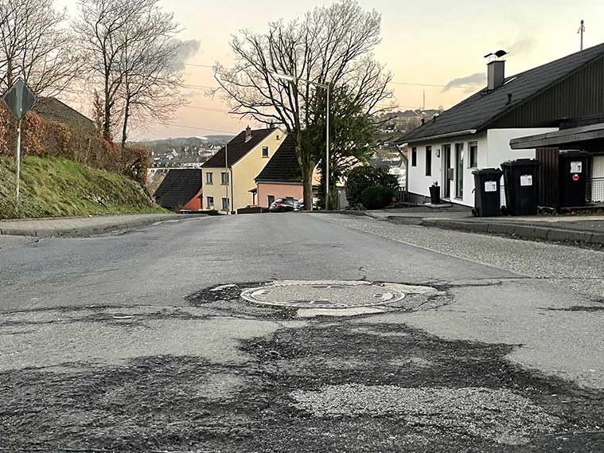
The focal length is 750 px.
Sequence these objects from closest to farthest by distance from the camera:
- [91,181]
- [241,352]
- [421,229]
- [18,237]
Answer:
[241,352], [18,237], [421,229], [91,181]

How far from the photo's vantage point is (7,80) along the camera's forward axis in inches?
1477

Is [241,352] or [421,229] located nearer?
[241,352]

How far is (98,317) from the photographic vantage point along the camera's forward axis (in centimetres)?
535

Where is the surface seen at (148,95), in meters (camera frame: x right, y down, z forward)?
(-8.70, -7.39, 41.84)

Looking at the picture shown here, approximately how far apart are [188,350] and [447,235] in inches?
469

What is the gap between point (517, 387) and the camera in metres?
3.63

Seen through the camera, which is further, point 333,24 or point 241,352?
point 333,24

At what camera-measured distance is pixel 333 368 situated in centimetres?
392

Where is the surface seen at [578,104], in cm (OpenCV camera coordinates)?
(1169, -516, 3251)

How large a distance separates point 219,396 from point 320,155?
157 ft

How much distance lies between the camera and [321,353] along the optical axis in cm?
424

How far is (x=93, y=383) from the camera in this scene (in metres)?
3.54

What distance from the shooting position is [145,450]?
108 inches

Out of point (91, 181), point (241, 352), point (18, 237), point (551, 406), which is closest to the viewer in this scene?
point (551, 406)

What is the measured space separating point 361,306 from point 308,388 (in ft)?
7.19

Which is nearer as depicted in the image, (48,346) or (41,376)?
(41,376)

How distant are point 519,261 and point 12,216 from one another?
1240 cm

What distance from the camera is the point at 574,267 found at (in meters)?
8.88

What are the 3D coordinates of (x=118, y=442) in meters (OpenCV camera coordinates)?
(-0.70, 0.82, 2.80)

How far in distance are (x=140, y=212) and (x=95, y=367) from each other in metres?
29.8

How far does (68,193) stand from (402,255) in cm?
1764

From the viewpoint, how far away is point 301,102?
51676 mm
